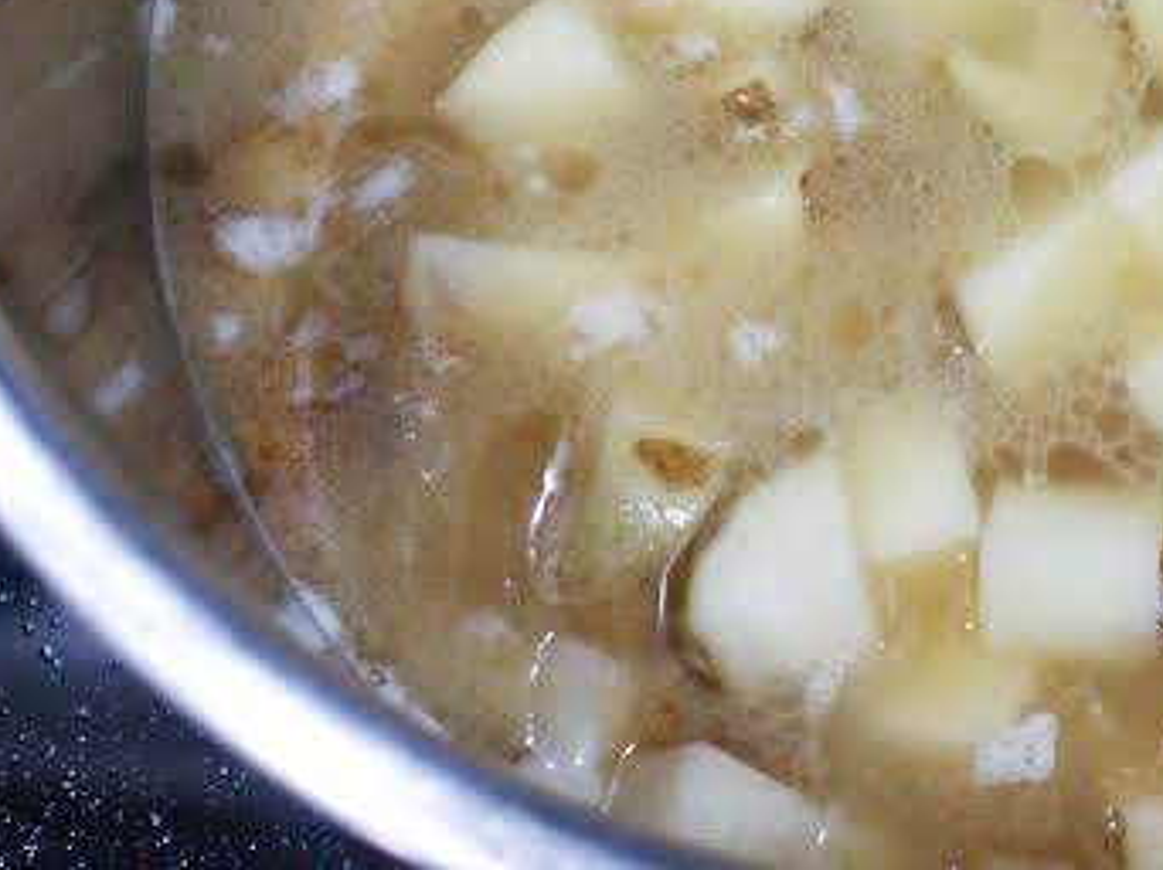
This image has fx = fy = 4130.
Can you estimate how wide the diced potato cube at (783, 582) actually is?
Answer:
2.0 centimeters
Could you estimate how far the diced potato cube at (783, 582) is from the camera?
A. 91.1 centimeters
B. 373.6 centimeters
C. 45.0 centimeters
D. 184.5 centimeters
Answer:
C
